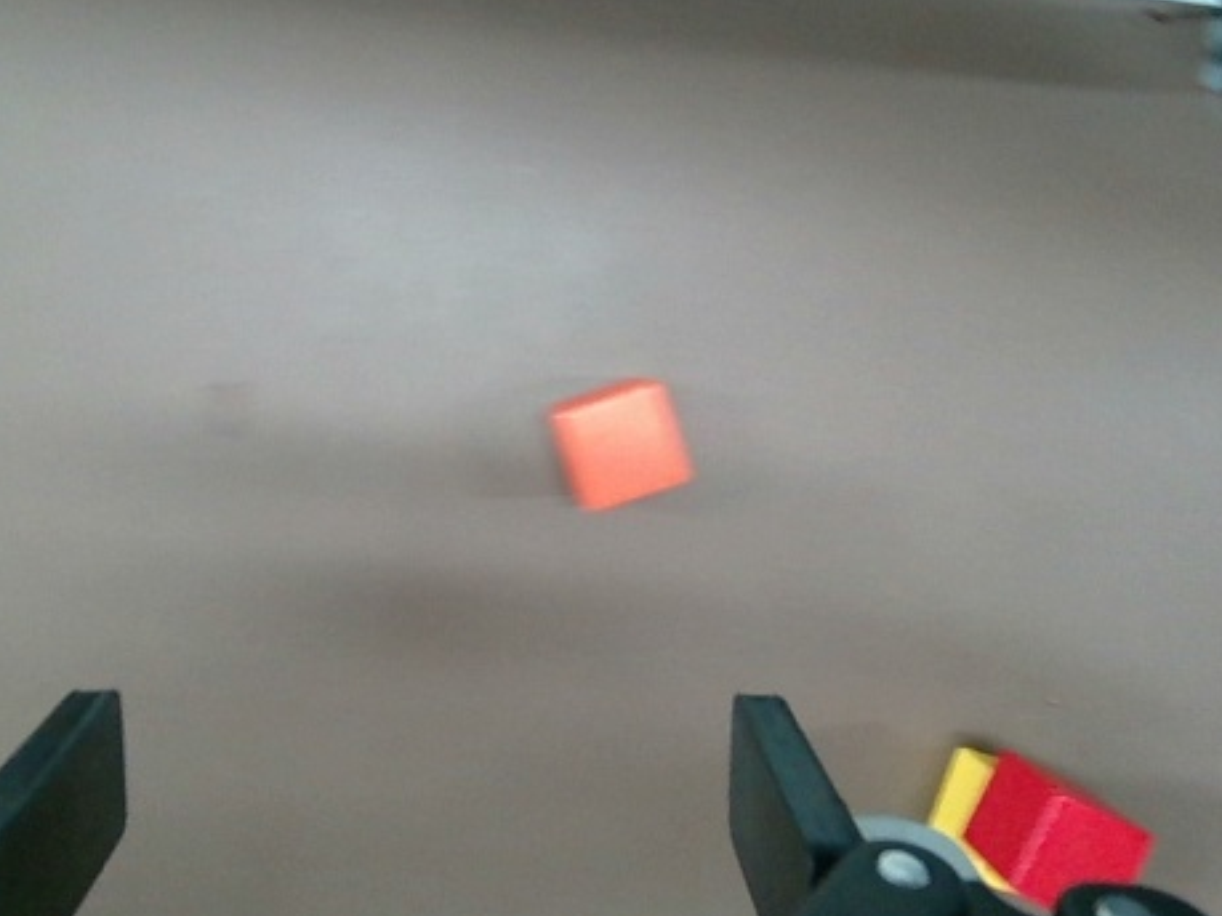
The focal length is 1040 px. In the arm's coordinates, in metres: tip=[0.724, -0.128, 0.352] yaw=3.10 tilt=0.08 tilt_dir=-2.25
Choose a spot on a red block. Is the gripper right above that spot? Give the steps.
Red block: pixel (1047, 834)
Spot straight below the gripper: (443, 434)
Error right in the picture ~ 0.264 m
Error up in the picture ~ -0.173 m
Picture right, in the arm's axes = (cos(yaw), sin(yaw)) = (cos(3.10), sin(3.10)) = (-0.999, 0.042)
Picture up, in the arm's axes = (-sin(yaw), cos(yaw)) = (-0.042, -0.999)
Move = error right * picture right + error up * picture up = 0.264 * (-0.999, 0.042) + (-0.173) * (-0.042, -0.999) = (-0.256, 0.184) m
New position = tip + move = (0.724, -0.128) + (-0.256, 0.184) = (0.468, 0.056) m
Length of the move = sqrt((-0.256)**2 + 0.184**2) = 0.315 m
Lined up (within 0.02 m)? 0.315 >= 0.02, so no
